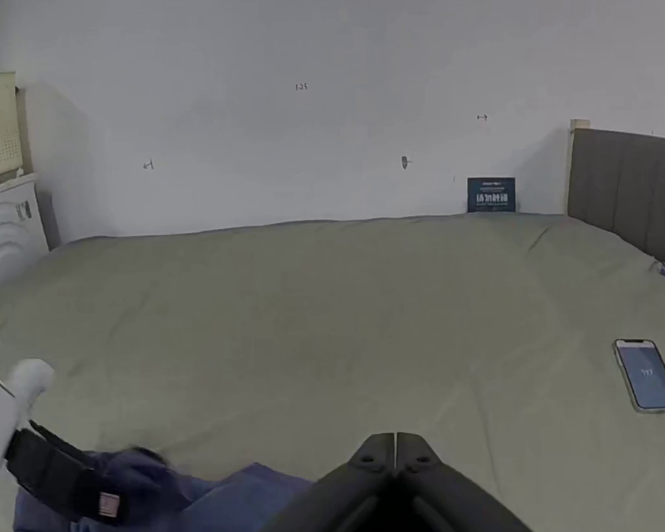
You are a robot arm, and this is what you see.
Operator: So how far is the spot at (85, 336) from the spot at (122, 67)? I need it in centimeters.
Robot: 112.3 centimeters
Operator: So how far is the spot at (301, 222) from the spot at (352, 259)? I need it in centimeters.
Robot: 43.4 centimeters
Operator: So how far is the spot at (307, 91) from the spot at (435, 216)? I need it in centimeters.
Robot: 60.3 centimeters
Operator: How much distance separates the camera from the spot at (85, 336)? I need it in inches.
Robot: 24.5 inches
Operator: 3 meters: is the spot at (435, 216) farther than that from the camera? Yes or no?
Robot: no
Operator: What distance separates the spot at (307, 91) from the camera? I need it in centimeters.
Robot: 115.7 centimeters
